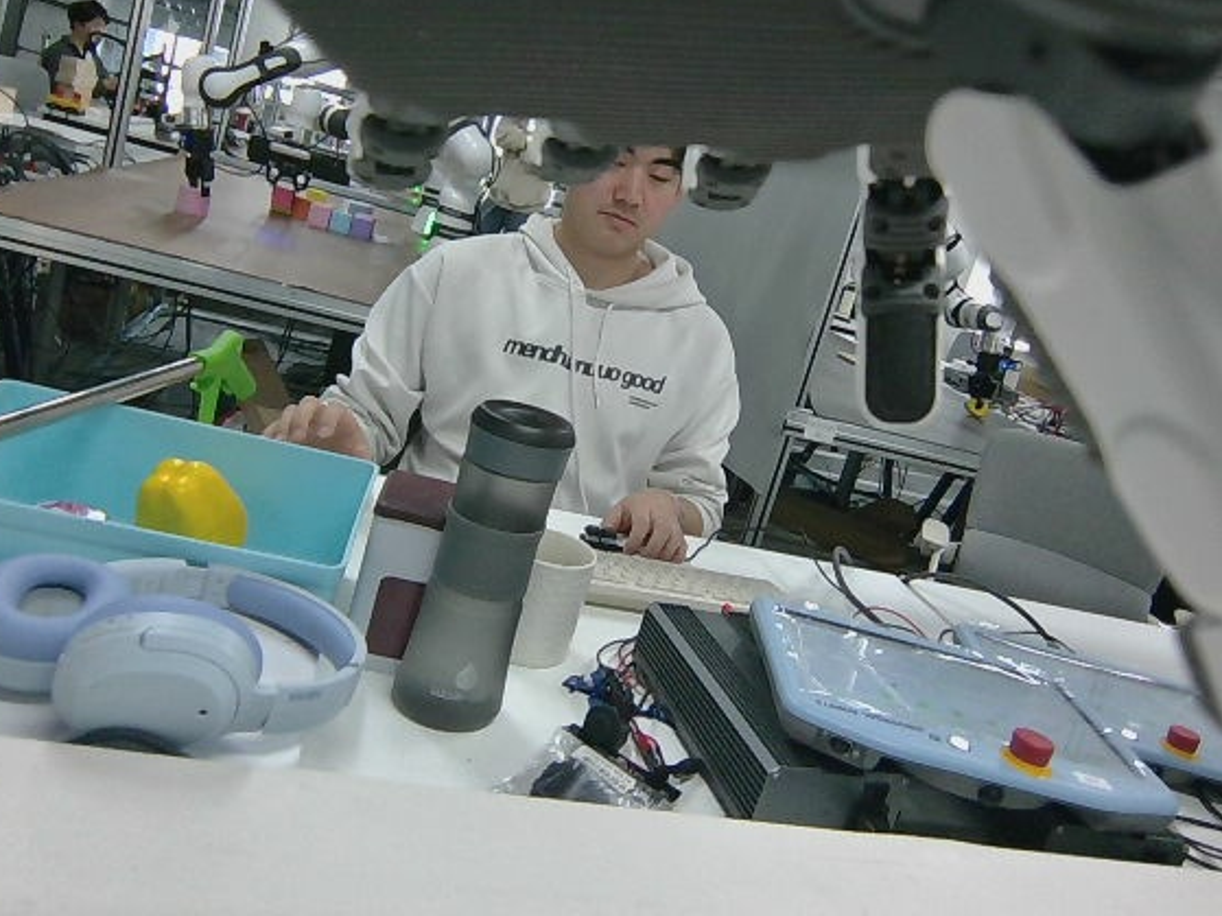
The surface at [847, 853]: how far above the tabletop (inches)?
0.0 inches

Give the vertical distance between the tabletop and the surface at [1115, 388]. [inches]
13.0 inches

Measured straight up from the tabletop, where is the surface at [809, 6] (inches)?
13.8 inches

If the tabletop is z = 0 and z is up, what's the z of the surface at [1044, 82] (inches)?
13.8 inches

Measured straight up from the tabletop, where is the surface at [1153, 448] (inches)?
12.8 inches

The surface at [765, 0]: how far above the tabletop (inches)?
13.8 inches

